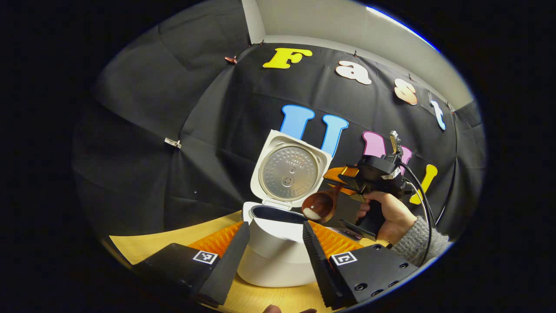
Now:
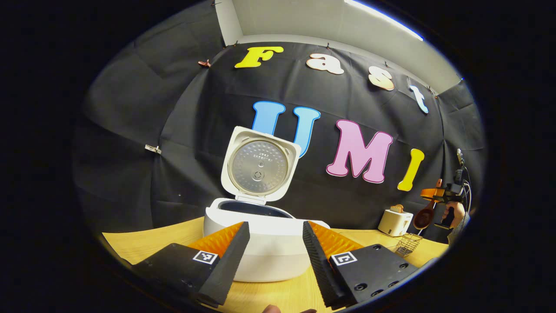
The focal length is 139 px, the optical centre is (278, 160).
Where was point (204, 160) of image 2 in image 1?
[226, 159]
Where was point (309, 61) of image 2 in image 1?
[338, 69]
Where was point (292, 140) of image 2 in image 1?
[320, 147]
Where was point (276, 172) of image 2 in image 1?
[305, 179]
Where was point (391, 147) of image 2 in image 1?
[409, 162]
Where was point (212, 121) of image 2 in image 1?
[237, 120]
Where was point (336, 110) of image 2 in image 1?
[363, 121]
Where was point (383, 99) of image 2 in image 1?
[406, 113]
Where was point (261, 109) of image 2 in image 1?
[290, 113]
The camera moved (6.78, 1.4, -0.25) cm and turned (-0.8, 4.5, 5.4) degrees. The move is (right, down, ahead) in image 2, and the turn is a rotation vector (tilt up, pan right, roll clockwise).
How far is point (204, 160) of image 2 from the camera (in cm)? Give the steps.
Same point in image 1: (226, 159)
Lens distortion: too large to triangulate
Depth ≈ 67.7 cm
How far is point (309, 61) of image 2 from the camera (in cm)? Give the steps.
Same point in image 1: (338, 69)
Lens distortion: too large to triangulate
Depth ≈ 61.6 cm
